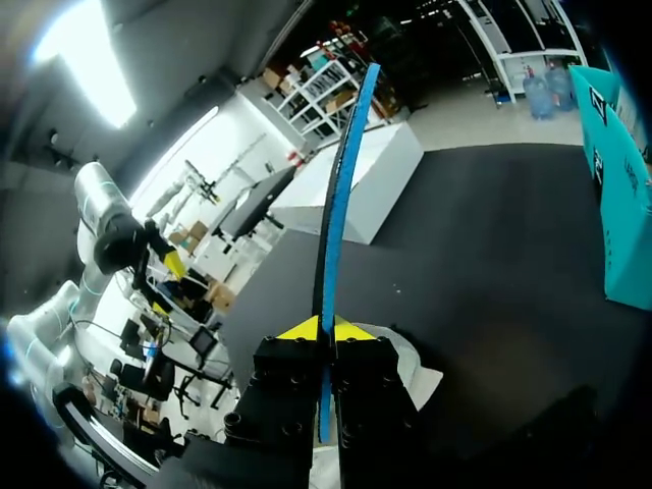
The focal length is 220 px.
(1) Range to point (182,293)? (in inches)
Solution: 121.8
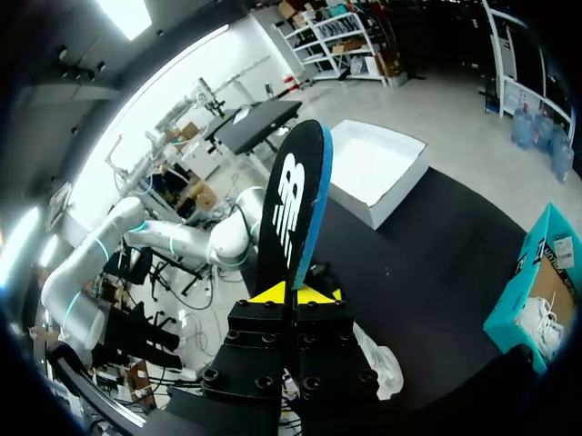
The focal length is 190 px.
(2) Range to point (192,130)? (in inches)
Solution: 131.2
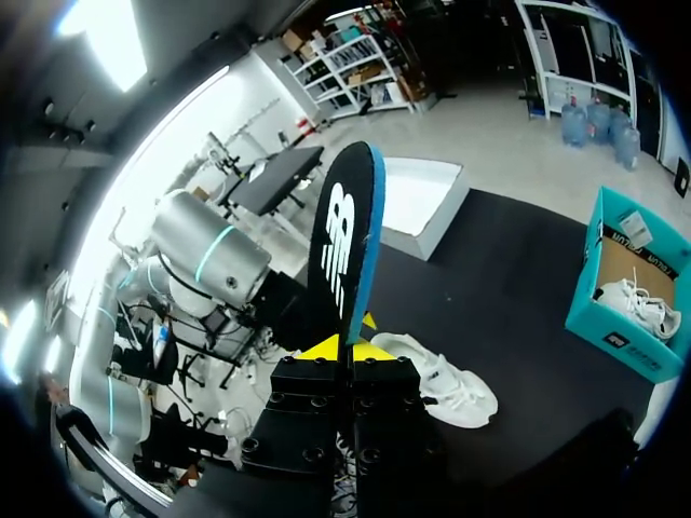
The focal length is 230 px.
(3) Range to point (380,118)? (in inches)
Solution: 128.7
